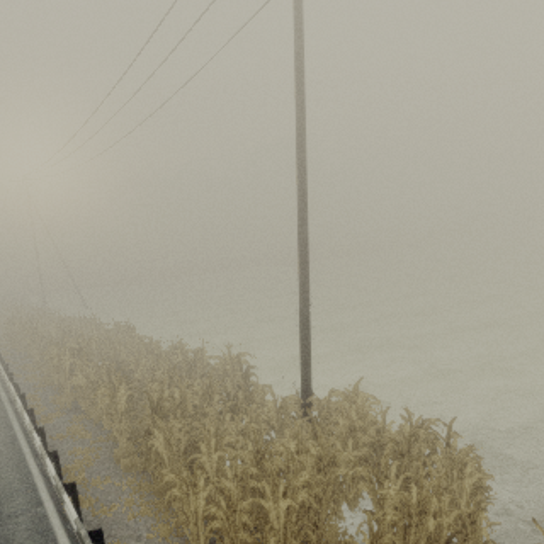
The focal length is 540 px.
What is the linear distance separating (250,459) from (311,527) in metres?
1.47

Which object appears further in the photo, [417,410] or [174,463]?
[417,410]

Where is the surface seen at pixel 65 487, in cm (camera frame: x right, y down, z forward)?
(-392, 411, 948)

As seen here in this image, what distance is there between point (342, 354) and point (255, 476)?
15.2m

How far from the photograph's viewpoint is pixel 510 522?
971cm

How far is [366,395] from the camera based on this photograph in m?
12.4

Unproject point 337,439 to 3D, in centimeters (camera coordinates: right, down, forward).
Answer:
(121, 326, 1036)

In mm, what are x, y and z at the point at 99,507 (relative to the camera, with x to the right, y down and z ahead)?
(-3581, 4911, 10402)

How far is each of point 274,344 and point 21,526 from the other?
1885 centimetres

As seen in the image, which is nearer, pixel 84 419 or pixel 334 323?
pixel 84 419

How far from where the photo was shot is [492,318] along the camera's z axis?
1151 inches

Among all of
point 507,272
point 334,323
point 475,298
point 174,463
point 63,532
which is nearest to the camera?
point 63,532

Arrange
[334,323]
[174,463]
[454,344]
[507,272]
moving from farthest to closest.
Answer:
[507,272] → [334,323] → [454,344] → [174,463]

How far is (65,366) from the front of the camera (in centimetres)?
1930

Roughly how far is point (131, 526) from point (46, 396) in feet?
36.9

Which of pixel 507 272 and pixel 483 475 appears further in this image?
pixel 507 272

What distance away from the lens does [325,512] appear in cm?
872
